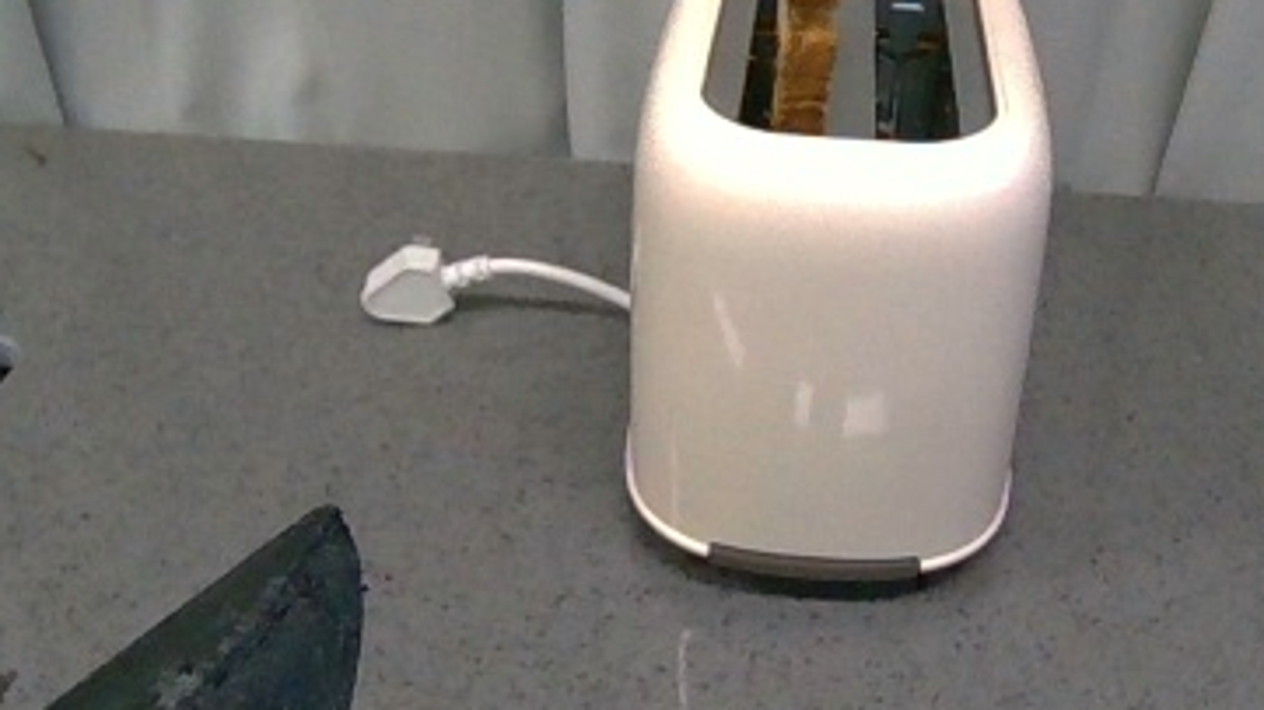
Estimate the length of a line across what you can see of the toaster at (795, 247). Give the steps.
Real size: about 12.2 cm
Edge pixels: (636, 241), (1041, 258)
Size in pixels = sqrt((1041 - 636)^2 + (258 - 241)^2) = 405 px
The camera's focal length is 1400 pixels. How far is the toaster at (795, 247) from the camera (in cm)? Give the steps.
Distance = focal length * real size / size in pixels = 1400 * 12.2 / 405 = 42.2 cm
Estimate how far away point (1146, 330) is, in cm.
62.5
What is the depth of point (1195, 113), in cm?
69.4
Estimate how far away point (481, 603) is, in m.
0.466
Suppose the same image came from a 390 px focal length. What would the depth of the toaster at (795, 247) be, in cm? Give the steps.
Distance = focal length * real size / size in pixels = 390 * 12.2 / 405 = 11.7 cm
